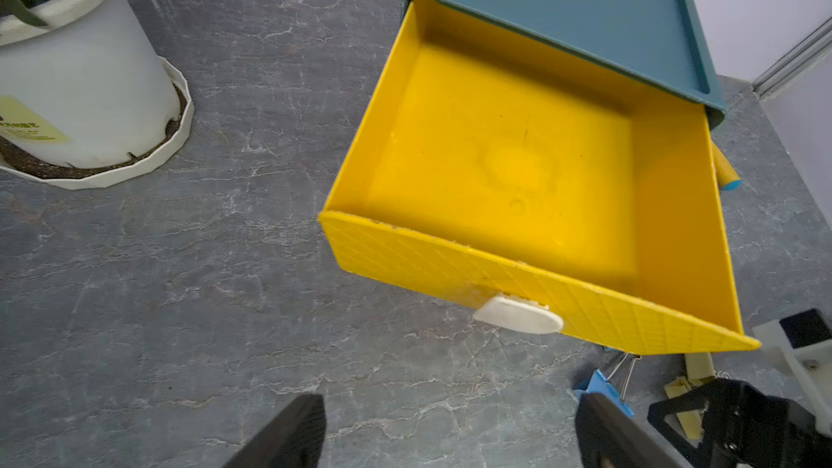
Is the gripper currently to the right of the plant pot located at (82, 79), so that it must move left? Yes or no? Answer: yes
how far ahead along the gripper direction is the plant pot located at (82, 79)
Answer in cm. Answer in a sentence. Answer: In the gripper's forward direction, the gap from the tips to the plant pot located at (82, 79) measures 21.2 cm.
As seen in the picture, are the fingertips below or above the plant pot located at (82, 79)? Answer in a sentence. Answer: In the picture, the fingertips are below the plant pot located at (82, 79).
